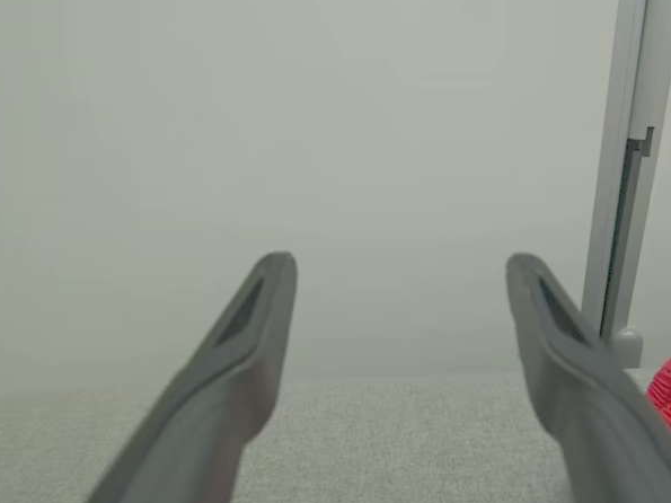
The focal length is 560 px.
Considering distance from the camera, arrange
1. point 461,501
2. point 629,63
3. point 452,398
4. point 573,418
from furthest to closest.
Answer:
point 629,63
point 452,398
point 461,501
point 573,418

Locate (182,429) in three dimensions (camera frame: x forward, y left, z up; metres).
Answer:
(0.071, 0.018, -0.022)

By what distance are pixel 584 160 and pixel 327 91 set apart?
299 mm

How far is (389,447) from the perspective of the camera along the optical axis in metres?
0.340

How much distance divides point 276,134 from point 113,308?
303mm

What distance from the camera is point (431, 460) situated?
0.322 m

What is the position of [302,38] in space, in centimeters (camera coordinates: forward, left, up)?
(57.7, 3.3, 22.1)

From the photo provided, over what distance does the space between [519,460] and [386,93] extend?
0.406 m

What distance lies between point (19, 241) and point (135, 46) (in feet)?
0.909

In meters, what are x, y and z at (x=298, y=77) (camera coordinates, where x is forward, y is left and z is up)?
(0.592, 0.038, 0.185)

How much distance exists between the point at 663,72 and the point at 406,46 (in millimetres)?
284

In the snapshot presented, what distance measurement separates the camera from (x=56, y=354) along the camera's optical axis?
29.74 inches

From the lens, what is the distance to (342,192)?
25.03 inches

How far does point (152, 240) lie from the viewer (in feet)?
2.236

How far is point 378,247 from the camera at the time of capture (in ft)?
2.153

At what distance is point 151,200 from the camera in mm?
663

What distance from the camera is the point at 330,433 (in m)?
0.359

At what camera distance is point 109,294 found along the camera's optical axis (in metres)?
0.714

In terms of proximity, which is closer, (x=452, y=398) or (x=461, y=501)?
(x=461, y=501)

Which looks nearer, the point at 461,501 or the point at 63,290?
the point at 461,501

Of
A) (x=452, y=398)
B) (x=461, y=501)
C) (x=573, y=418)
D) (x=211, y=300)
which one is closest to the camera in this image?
(x=573, y=418)

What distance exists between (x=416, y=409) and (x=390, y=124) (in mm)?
335
